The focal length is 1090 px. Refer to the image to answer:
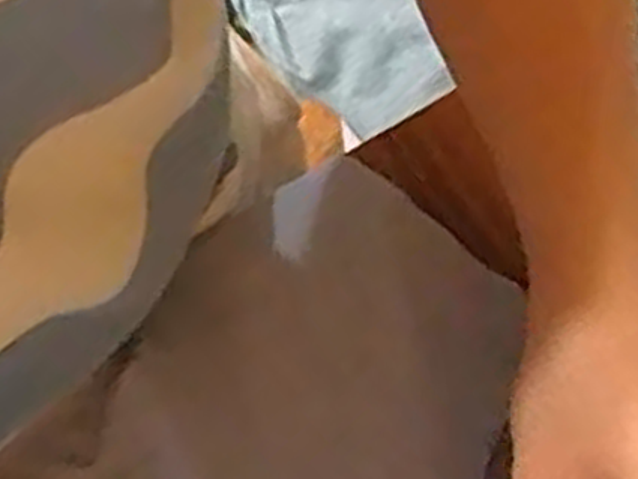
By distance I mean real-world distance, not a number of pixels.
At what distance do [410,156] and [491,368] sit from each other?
0.378 ft

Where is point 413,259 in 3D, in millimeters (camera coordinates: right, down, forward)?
(42, 9, 487)

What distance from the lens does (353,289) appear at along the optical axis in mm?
483

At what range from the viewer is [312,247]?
49.8cm

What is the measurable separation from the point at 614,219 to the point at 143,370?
21.4 centimetres

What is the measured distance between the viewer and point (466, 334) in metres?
0.468

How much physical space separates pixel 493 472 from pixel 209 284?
6.01 inches

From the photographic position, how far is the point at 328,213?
1.662 ft

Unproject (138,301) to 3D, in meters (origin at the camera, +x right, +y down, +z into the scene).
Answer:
(-0.063, 0.022, 0.393)

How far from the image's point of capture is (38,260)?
336mm

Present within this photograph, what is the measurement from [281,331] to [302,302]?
1.7 cm

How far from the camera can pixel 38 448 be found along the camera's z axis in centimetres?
47.1

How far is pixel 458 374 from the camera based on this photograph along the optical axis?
459mm

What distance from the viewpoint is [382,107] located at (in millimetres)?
931

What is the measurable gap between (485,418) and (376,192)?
120 mm

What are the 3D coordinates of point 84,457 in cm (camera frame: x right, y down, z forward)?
(-9.9, 9.2, 46.5)

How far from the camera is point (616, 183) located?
364 mm

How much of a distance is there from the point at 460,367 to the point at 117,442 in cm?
14.8
